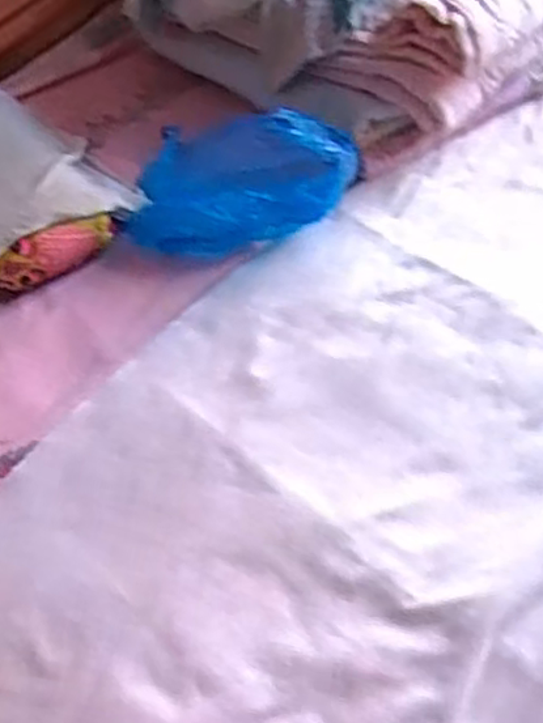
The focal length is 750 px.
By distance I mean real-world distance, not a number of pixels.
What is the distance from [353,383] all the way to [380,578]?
0.214 metres

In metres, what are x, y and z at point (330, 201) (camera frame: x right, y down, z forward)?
(0.065, -0.173, 0.854)

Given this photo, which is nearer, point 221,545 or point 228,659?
point 228,659

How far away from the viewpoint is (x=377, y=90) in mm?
934

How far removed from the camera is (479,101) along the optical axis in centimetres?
97.1

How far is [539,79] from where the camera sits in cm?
106.0

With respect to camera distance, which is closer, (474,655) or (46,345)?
(474,655)

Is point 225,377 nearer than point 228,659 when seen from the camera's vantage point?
No

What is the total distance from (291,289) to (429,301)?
15.1 centimetres

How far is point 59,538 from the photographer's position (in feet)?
2.097

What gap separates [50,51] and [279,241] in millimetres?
591

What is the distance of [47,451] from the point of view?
2.338 ft

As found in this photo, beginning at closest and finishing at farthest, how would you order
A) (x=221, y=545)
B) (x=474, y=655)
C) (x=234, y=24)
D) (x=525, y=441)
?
(x=474, y=655) → (x=221, y=545) → (x=525, y=441) → (x=234, y=24)

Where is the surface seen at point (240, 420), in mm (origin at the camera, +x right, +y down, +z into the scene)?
(-30, 57, 716)

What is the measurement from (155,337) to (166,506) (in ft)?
0.721

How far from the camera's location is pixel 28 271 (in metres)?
0.845

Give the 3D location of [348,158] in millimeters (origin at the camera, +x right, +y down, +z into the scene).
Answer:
(87, -223, 872)

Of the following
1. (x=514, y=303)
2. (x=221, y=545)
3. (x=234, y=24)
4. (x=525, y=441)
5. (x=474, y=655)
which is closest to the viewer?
(x=474, y=655)

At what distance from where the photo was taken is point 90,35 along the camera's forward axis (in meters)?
1.255

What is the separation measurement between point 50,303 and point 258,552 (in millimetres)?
405

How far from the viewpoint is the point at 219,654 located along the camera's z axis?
1.856 ft

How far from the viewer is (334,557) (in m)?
0.614

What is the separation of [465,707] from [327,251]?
52.1 cm
